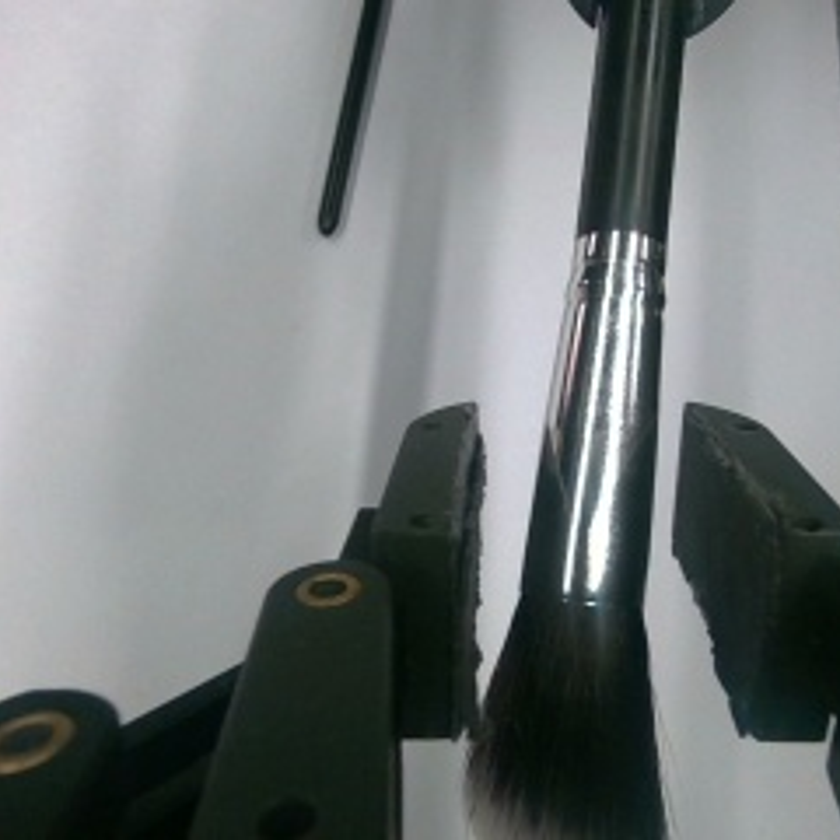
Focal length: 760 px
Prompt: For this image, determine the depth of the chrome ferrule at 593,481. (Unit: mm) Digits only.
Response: 90

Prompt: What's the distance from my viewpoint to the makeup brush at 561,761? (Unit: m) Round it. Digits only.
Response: 0.08

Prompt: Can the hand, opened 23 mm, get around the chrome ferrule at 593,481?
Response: yes

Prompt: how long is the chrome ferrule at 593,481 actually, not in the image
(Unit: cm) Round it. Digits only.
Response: 5

